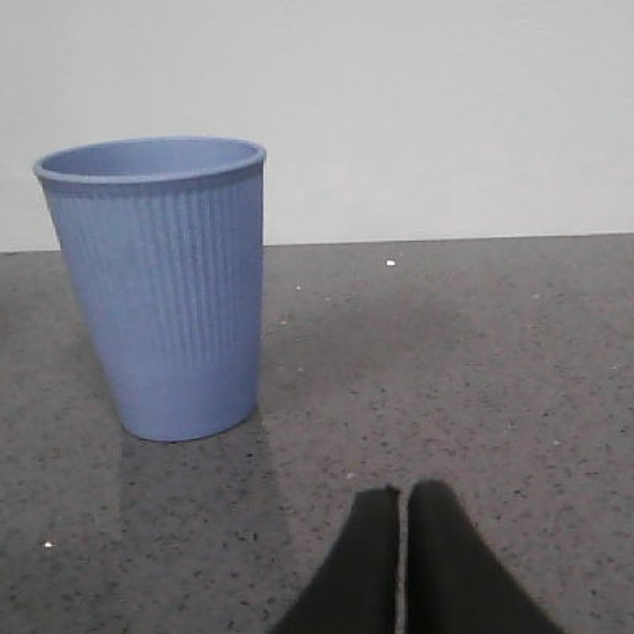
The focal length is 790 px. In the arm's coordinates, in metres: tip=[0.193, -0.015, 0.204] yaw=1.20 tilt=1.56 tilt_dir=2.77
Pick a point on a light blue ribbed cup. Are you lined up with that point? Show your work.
Light blue ribbed cup: at (160, 288)
Going straight down, the gripper lands: below the image
Gap right in the image ~ -0.085 m
Gap up in the image ~ 0.171 m
Image right, in the arm's axes = (cos(yaw), sin(yaw)) = (cos(1.20), sin(1.20)) = (0.362, 0.932)
Image up, in the arm's axes = (-sin(yaw), cos(yaw)) = (-0.932, 0.362)
Move = gap right * image right + gap up * image up = -0.085 * (0.362, 0.932) + 0.171 * (-0.932, 0.362) = (-0.190, -0.017) m
Target = tip + move = (0.193, -0.015) + (-0.190, -0.017) = (0.003, -0.032) m
Distance to move = sqrt((-0.190)**2 + (-0.017)**2) = 0.191 m
Lined up (within 0.02 m)? 0.191 >= 0.02, so no
